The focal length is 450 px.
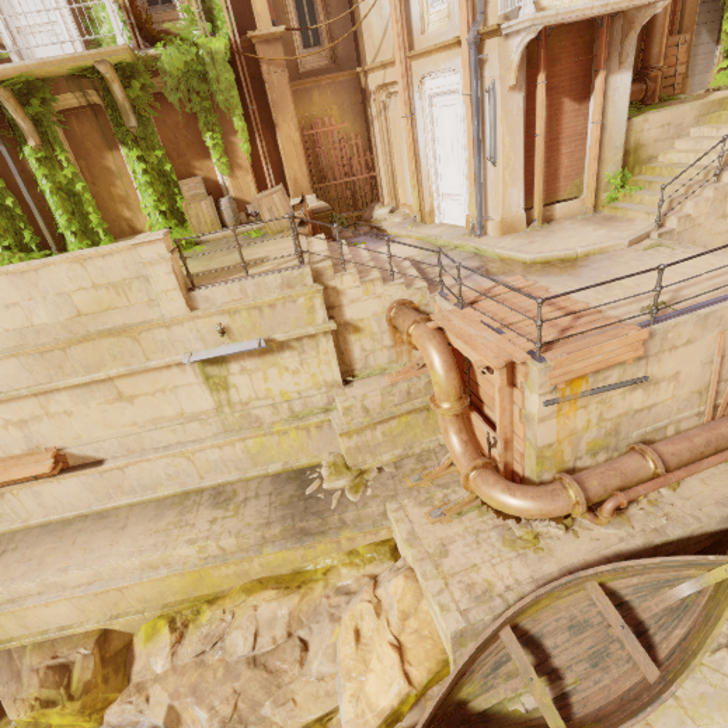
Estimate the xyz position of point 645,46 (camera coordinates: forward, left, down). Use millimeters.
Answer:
(12790, -7890, -8901)

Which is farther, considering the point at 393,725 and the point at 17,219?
the point at 17,219

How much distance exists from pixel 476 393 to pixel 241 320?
4.91m

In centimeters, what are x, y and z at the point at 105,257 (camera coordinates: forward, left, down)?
(817, 478, -197)

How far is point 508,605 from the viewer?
23.4 ft

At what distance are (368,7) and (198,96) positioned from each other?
573 cm

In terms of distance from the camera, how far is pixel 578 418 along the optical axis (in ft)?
24.5

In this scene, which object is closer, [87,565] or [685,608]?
[685,608]

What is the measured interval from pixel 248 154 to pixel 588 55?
8.79m

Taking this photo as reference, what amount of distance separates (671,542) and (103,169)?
15422 millimetres

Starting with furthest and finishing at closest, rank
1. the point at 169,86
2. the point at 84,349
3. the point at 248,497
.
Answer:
the point at 169,86 → the point at 248,497 → the point at 84,349

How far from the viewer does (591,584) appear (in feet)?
23.8

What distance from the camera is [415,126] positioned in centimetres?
1305

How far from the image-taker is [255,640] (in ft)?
28.6

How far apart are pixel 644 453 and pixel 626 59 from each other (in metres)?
9.02

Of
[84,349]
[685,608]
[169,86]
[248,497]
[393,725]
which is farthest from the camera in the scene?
[169,86]

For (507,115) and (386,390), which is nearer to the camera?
(386,390)

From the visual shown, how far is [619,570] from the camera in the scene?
7.14 metres

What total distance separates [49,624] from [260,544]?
4.89 meters

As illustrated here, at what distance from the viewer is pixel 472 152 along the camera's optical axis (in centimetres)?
1141

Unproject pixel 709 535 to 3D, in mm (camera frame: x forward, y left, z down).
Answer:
(8047, -6046, 3006)

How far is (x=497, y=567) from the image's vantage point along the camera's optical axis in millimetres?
7702

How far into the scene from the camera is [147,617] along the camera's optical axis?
9.77m
